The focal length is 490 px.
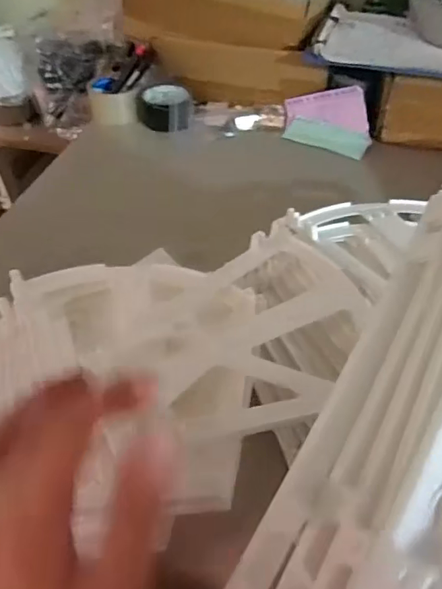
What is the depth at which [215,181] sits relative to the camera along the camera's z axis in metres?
0.735

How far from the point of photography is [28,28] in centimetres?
92.2

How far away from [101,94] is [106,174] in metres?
0.204

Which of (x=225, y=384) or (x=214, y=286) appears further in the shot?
(x=214, y=286)

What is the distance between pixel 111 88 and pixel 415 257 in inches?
27.64

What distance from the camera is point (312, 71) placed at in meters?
0.782

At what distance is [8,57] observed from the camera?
92.3 cm

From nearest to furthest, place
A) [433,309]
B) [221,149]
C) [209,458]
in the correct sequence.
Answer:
[433,309], [209,458], [221,149]

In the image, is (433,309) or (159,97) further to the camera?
(159,97)

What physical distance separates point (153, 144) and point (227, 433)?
1.812 feet

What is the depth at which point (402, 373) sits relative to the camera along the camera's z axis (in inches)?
9.47

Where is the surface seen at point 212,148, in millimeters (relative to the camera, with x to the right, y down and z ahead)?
(-13, -231, 778)

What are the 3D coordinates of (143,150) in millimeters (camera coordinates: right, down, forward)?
(-117, -219, 756)

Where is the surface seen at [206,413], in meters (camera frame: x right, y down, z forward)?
(-0.009, 0.084, 0.346)

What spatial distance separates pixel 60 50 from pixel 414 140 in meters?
0.645

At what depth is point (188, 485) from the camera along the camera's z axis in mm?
310

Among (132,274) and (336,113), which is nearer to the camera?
(132,274)

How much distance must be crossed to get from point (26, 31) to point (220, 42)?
0.390 meters

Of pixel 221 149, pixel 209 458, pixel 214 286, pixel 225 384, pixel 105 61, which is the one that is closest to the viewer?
pixel 209 458

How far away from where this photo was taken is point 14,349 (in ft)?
1.455

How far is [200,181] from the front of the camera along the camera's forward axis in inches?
28.73

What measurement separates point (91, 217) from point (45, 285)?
0.696 feet

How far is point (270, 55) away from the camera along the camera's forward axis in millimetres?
768
